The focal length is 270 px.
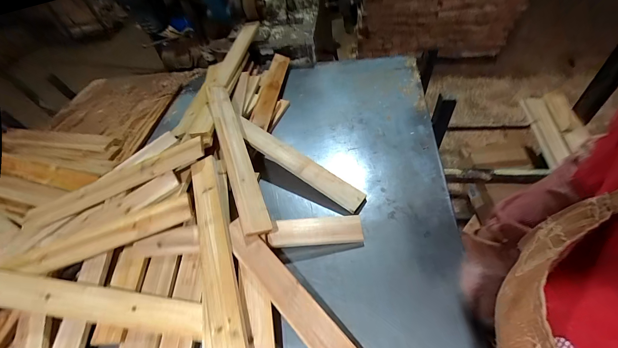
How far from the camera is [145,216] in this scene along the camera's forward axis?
577 millimetres

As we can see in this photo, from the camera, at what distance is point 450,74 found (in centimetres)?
168.5

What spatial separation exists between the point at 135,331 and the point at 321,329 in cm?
34.1

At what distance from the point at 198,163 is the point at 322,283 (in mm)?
400

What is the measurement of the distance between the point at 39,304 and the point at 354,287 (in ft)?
1.958

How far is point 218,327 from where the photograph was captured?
0.463 metres

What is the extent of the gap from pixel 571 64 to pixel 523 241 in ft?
6.432

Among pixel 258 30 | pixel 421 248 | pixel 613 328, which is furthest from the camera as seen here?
pixel 258 30

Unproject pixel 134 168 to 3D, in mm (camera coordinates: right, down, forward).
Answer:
(-429, -14, 653)

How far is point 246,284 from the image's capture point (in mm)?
511

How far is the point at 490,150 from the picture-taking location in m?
1.166

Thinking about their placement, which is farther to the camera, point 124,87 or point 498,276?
point 124,87

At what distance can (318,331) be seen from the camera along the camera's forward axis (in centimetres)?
46.6

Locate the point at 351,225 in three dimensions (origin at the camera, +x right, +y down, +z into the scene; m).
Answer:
(0.095, 0.115, 0.597)

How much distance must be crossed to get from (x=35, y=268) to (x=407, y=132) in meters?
0.909

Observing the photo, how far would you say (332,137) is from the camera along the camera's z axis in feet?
2.551

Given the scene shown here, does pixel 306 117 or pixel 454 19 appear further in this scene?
pixel 454 19

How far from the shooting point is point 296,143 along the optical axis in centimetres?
75.9

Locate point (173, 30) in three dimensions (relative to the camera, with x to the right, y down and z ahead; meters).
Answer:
(-1.129, -1.187, 2.208)

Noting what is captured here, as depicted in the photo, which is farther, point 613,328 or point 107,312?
point 107,312

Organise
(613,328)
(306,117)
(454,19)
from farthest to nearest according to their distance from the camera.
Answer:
(454,19)
(306,117)
(613,328)

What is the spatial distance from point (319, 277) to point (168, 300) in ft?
0.976

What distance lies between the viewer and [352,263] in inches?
22.29
